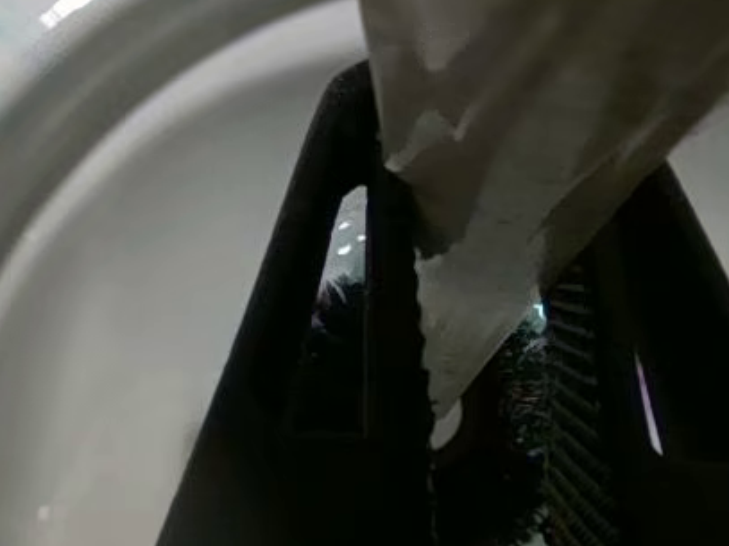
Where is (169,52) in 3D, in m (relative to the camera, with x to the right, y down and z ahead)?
(-0.044, -0.049, 0.254)

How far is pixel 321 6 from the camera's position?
0.265 m

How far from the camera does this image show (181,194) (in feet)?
0.984

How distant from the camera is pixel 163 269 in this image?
0.312 meters

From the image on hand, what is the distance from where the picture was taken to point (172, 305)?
0.320 meters

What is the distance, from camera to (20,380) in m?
0.292

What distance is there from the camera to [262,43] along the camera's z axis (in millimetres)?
270

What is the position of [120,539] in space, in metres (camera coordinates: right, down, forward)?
(-0.068, 0.074, 0.330)

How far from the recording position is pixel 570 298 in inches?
3.94

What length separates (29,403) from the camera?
11.72 inches

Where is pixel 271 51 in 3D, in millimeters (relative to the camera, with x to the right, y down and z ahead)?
(-22, -54, 273)

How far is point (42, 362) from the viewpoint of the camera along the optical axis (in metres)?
0.297

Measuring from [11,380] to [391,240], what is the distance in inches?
8.24
